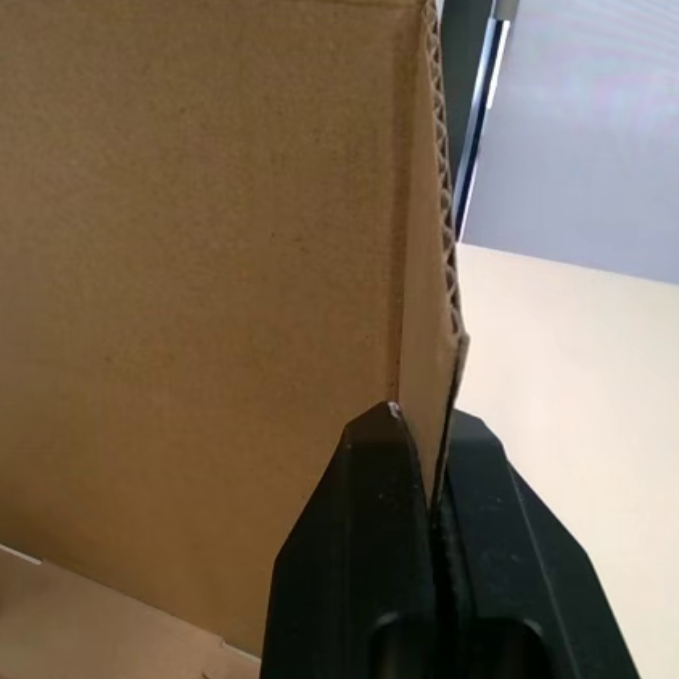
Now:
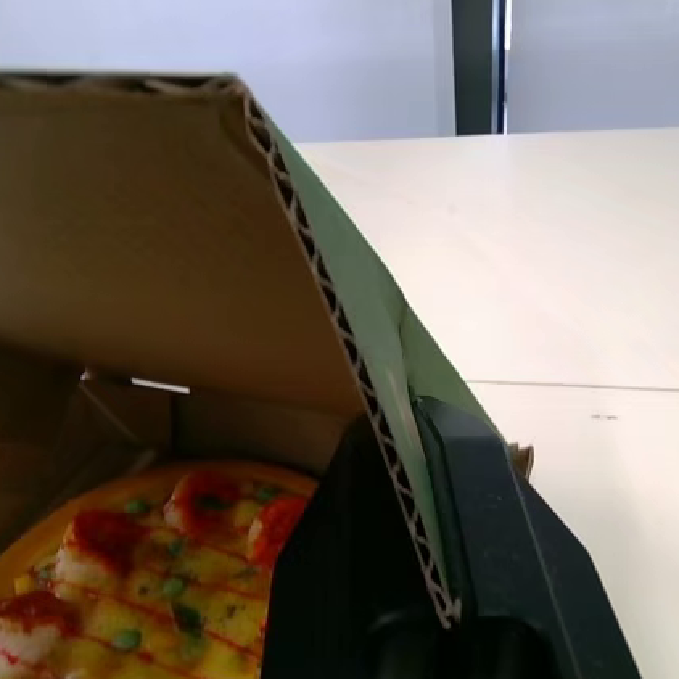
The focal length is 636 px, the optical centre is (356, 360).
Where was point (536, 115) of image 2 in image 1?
[490, 219]
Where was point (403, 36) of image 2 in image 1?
hidden
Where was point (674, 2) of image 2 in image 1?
[644, 144]
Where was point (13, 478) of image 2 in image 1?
out of view
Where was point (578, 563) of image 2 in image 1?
on the gripper
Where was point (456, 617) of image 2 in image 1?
on the gripper
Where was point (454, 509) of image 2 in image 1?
on the gripper
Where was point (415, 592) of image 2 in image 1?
on the gripper
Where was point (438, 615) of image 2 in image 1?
on the gripper
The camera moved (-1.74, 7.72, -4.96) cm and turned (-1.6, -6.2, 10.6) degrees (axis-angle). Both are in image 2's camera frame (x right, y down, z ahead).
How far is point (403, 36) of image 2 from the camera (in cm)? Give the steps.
Match in image 1: hidden, so can't triangulate
Estimated depth ~ 71.7 cm
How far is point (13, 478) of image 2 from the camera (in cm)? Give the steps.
Match in image 1: out of view, so can't triangulate
Estimated depth ~ 26.7 cm
